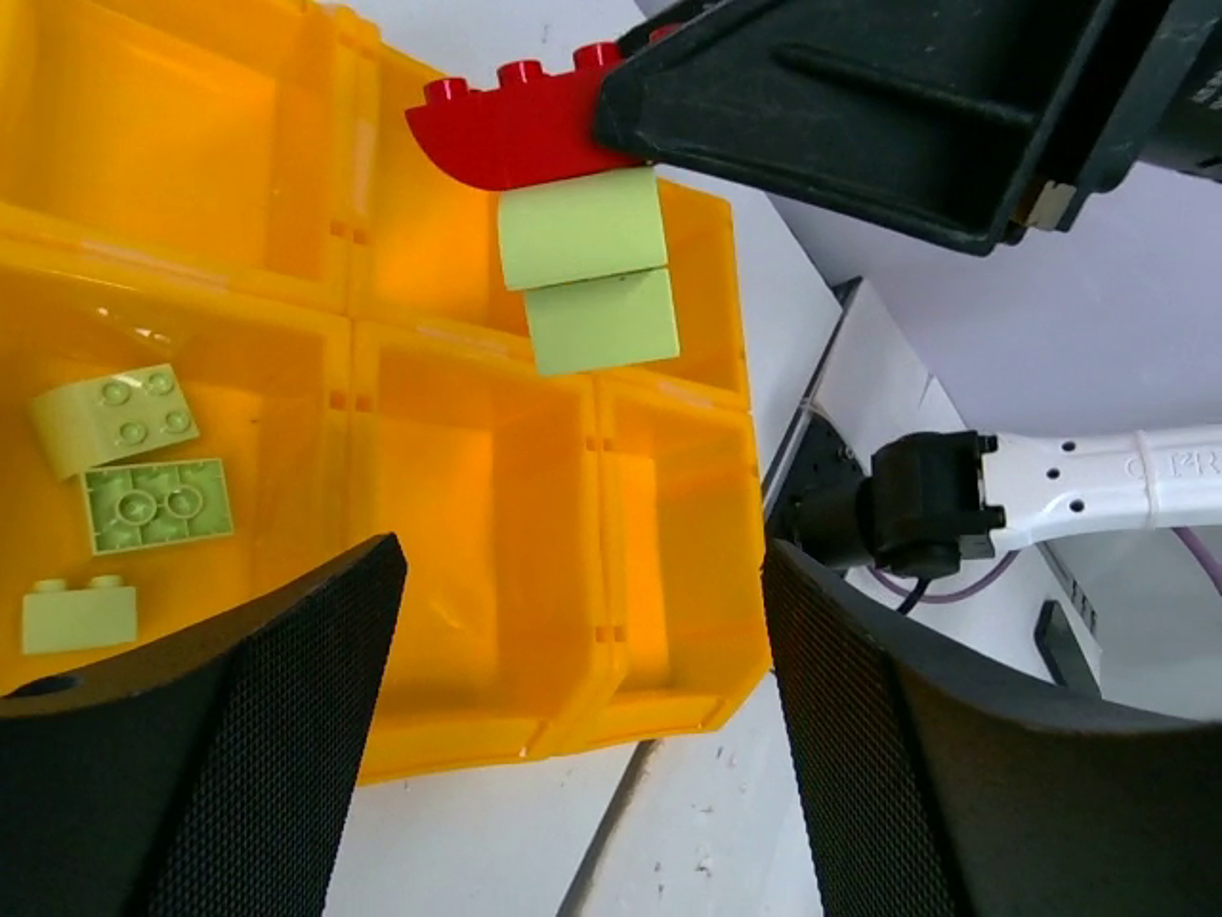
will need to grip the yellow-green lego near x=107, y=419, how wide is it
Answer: around 1.2 inches
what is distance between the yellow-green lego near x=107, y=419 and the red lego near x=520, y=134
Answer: around 8.7 inches
